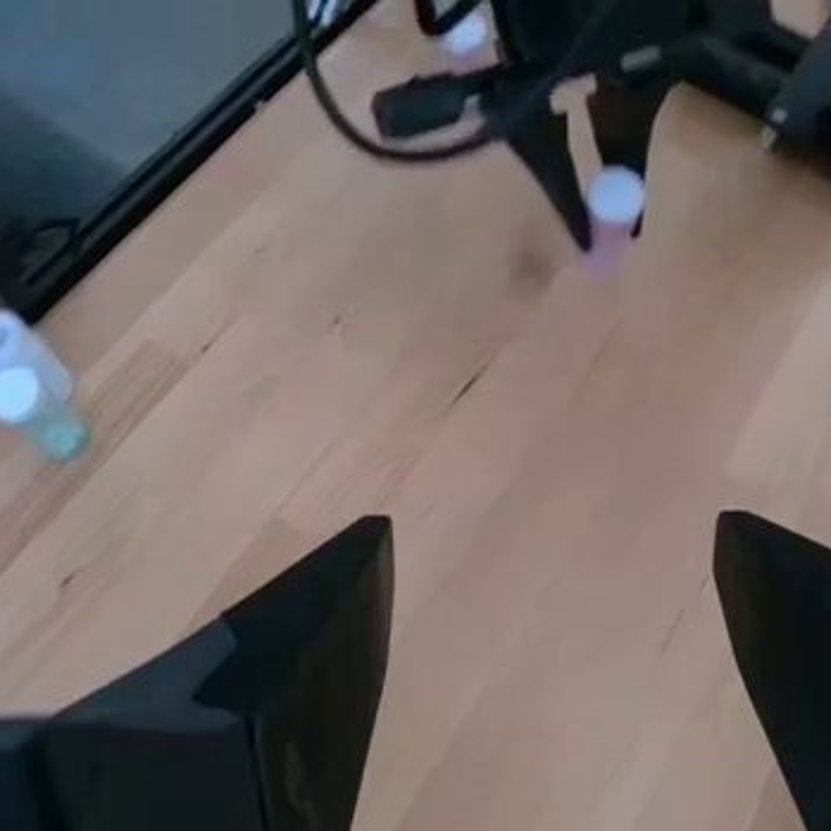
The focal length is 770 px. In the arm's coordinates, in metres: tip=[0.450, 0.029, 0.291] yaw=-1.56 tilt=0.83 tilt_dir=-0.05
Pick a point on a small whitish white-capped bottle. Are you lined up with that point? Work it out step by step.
Small whitish white-capped bottle: pixel (22, 405)
Going straight down, the gripper lands at: (474, 729)
Offset right in the image ≈ -0.223 m
Offset up in the image ≈ 0.136 m
Image right, in the arm's axes = (cos(yaw), sin(yaw)) = (cos(-1.56), sin(-1.56)) = (0.011, -1.000)
Image up, in the arm's axes = (-sin(yaw), cos(yaw)) = (1.000, 0.011)
Move = offset right · image right + offset up · image up = -0.223 · (0.011, -1.000) + 0.136 · (1.000, 0.011) = (0.134, 0.224) m
New position = tip + move = (0.450, 0.029) + (0.134, 0.224) = (0.584, 0.253) m
Length of the move = √(0.134² + 0.224²) = 0.261 m
Lined up (within 0.02 m)? 0.261 ≥ 0.02, so no
